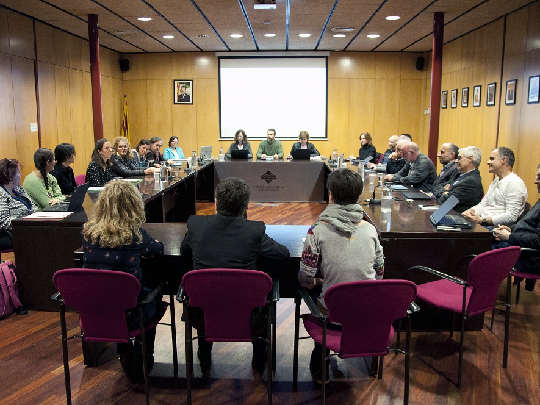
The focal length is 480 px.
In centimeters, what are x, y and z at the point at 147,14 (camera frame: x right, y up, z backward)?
(-170, 263, -664)

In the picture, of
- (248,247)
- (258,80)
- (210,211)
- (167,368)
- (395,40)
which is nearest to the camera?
(248,247)

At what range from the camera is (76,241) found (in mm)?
3315

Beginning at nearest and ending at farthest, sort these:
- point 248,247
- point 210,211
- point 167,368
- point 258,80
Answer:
point 248,247, point 167,368, point 210,211, point 258,80

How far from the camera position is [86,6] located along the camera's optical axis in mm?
6179

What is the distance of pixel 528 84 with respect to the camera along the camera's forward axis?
20.3 ft

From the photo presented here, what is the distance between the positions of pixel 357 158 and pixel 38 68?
5.42 m

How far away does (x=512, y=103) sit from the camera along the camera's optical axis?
6645mm

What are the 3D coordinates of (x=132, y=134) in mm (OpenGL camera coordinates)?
(-3207, 1588, -11103)

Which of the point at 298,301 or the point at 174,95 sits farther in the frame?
the point at 174,95

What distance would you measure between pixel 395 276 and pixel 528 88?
4.49 m

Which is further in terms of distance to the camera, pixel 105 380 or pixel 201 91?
pixel 201 91

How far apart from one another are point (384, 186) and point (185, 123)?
7435 mm

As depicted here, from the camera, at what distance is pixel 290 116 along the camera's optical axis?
10871 millimetres

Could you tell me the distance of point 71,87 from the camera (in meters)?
8.39

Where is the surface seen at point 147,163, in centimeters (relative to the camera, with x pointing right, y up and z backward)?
(-169, 55, -659)

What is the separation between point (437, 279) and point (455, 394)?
81 cm

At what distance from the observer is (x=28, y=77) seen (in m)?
7.08

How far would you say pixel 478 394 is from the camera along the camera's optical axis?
2.48 m

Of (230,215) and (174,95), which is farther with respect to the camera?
(174,95)

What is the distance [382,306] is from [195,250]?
3.04ft

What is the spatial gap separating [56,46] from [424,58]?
7.42 metres

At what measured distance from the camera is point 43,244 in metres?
3.36
